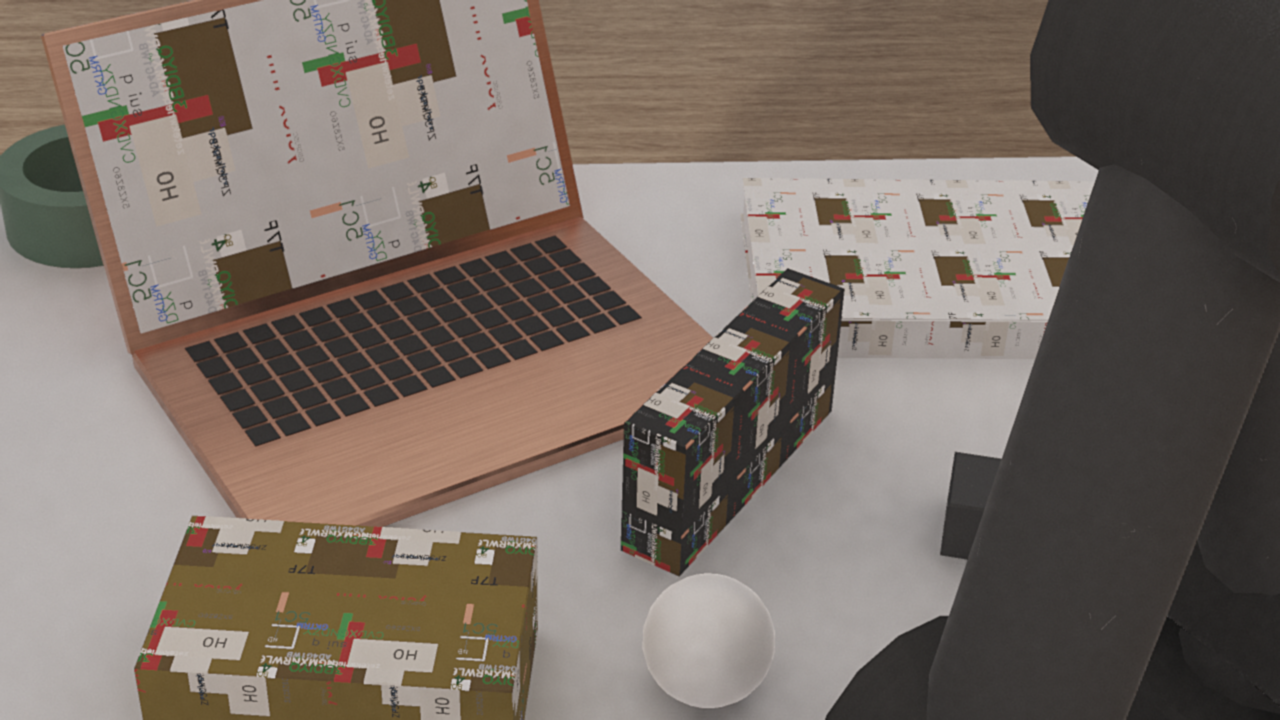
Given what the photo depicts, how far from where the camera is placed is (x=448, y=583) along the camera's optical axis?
0.963 meters

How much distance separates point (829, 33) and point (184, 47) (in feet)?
7.687

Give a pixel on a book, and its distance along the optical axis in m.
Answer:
(921, 258), 1.280 m

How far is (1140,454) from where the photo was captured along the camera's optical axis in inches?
29.33

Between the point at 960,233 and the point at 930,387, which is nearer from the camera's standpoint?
the point at 930,387

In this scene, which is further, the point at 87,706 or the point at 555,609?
the point at 555,609

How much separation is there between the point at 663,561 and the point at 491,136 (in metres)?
0.365

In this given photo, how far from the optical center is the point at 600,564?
1077 mm

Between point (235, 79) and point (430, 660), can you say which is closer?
point (430, 660)

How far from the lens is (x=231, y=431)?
1.143 m

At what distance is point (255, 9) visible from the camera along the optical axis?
1212 mm

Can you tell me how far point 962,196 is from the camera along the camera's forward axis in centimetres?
134.4

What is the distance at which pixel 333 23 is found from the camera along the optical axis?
1.238 metres

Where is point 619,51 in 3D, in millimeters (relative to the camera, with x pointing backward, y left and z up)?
(-3348, 35, 527)

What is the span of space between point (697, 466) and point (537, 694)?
14.7 centimetres

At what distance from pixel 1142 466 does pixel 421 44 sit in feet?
2.187

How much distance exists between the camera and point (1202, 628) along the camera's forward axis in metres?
0.941

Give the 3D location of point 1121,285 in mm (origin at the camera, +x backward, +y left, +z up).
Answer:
(-728, -179, 28)
